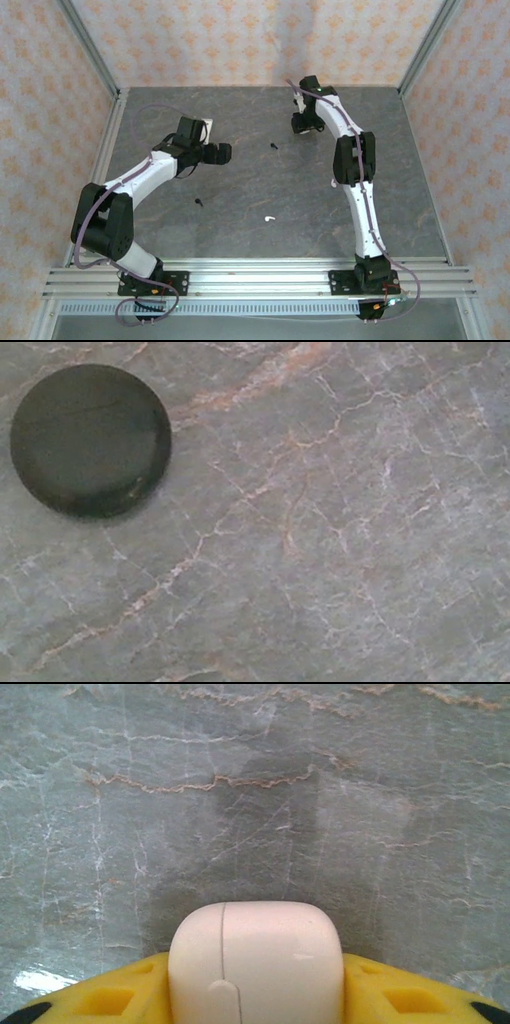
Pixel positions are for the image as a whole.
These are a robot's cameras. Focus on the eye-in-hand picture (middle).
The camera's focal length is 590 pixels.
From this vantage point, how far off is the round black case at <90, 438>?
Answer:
181 mm
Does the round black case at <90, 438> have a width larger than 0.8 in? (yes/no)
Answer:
yes
